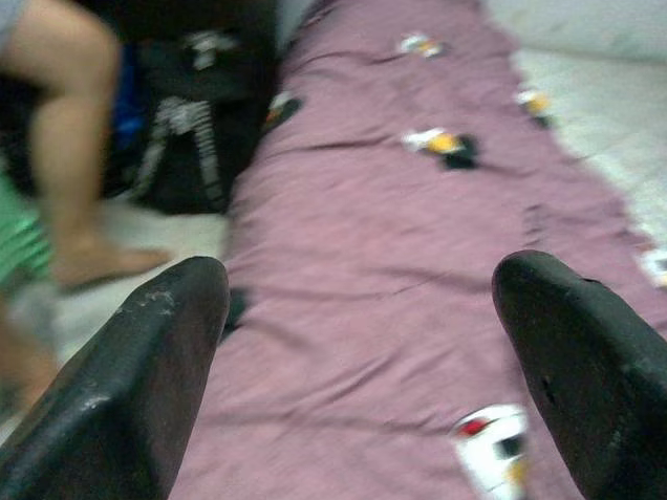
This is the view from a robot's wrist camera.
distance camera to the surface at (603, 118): 88.1cm.
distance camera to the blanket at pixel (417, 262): 44.9cm.
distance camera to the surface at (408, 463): 29.2cm.
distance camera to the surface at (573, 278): 7.9cm.
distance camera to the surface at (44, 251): 89.8cm.
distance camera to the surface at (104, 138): 82.3cm.
